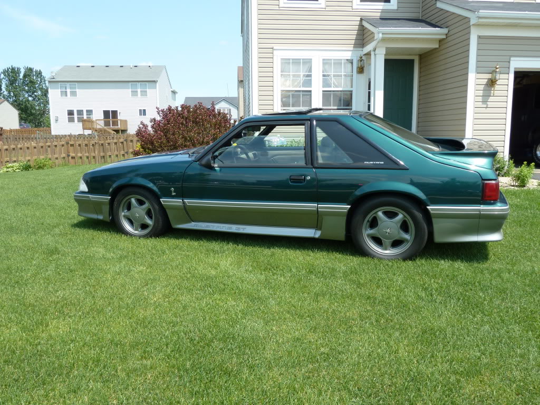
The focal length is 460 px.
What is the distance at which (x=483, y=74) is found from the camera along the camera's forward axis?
32.3 feet

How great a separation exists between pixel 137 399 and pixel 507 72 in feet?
33.6

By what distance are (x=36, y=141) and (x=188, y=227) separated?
13889 mm

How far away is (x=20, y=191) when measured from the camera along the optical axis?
946 cm

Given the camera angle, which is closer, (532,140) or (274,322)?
(274,322)

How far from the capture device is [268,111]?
11.6 m

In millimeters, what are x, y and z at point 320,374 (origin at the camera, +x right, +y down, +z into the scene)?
(294, 1005, 2676)

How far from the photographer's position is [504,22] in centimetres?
945

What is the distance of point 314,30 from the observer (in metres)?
11.4

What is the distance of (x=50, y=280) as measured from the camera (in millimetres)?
4203

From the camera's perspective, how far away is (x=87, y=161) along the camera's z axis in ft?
57.3

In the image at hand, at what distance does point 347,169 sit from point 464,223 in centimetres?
123

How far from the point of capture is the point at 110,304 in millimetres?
3686

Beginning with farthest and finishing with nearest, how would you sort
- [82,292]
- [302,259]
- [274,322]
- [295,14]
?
[295,14]
[302,259]
[82,292]
[274,322]

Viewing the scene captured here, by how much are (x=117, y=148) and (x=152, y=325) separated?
15.8 m

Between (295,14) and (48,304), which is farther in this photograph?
(295,14)

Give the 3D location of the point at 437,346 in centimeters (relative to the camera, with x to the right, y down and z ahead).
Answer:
(108, 93, 296)

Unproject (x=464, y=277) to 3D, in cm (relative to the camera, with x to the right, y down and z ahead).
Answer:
(176, 68, 414)

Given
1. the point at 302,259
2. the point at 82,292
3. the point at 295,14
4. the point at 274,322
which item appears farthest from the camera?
the point at 295,14

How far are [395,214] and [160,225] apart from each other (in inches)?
107

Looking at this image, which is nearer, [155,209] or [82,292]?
[82,292]

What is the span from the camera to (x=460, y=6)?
998cm

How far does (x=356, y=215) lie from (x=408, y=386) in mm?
2294
